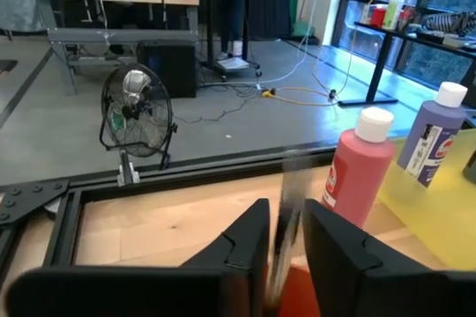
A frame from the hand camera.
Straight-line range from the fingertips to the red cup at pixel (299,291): 3 inches.
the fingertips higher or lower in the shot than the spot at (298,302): Higher.
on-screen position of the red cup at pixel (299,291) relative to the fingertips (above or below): Below.
